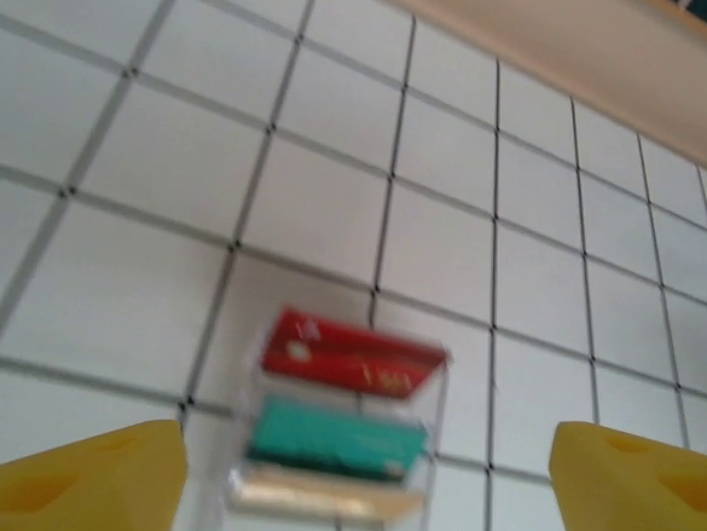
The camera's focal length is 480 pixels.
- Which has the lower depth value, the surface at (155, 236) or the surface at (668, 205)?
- the surface at (155, 236)
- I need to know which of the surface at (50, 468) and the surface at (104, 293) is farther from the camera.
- the surface at (104, 293)
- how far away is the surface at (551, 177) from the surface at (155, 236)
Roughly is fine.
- 36 centimetres
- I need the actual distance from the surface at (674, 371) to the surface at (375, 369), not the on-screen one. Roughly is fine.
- 33 centimetres
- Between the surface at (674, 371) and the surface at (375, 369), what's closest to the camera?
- the surface at (375, 369)
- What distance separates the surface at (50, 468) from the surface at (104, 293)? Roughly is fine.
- 21 centimetres
